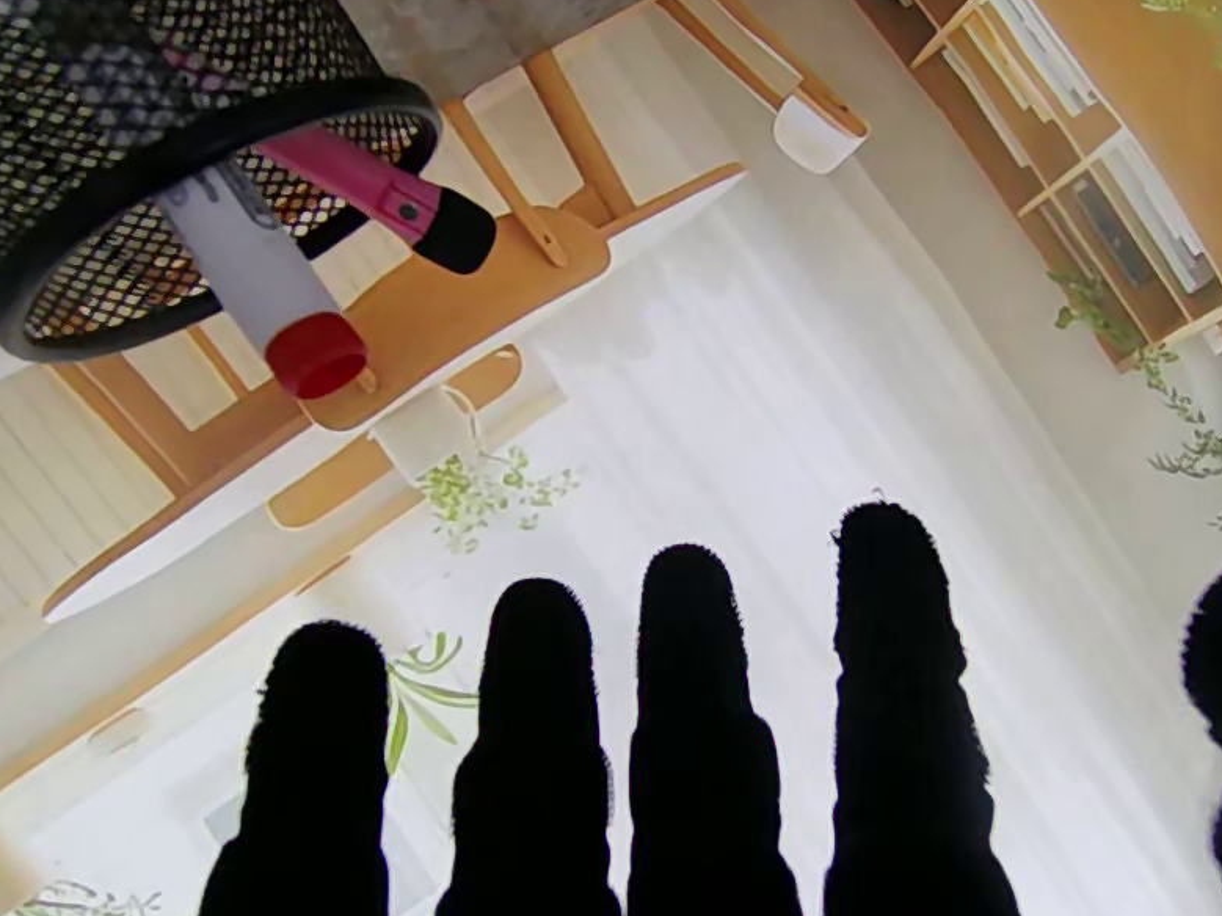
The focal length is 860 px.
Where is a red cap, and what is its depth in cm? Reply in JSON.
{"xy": [316, 353], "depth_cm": 12.8}
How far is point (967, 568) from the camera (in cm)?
48.1
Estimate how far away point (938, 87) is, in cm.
52.0
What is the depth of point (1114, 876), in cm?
48.0
